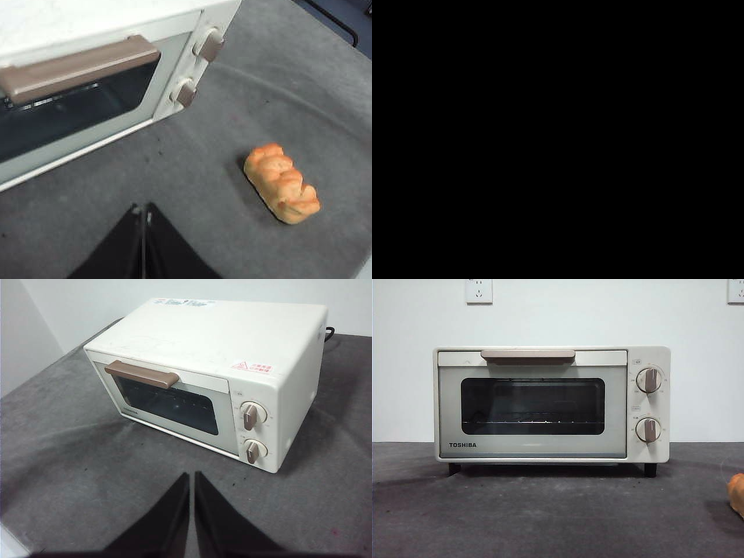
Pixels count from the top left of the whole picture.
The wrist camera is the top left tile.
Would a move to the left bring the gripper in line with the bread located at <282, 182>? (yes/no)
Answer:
No
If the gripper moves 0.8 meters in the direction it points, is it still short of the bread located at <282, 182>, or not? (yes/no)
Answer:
No
